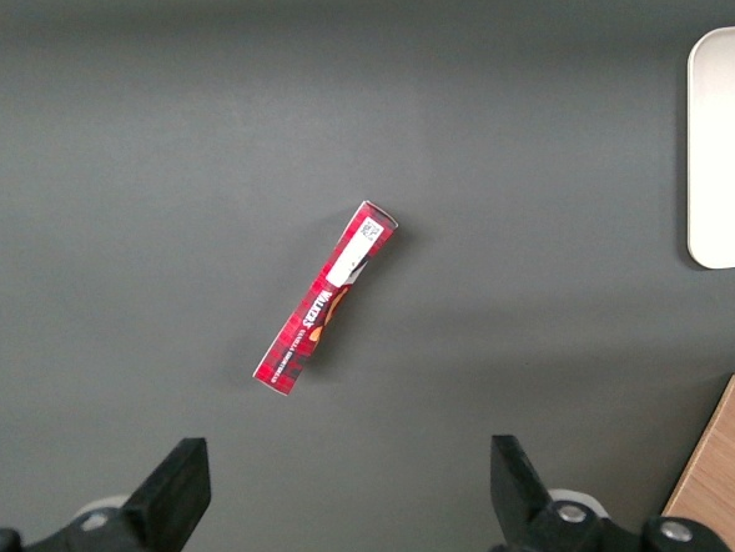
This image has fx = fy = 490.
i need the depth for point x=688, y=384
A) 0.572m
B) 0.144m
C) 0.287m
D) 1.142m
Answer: A
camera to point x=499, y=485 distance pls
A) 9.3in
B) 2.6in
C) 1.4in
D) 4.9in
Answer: D
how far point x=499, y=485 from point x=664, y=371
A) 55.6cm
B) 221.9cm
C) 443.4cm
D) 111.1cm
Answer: A
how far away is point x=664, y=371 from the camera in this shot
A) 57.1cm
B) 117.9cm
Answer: A
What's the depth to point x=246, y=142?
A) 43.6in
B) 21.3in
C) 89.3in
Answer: B
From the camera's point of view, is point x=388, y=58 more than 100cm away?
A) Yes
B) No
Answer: B
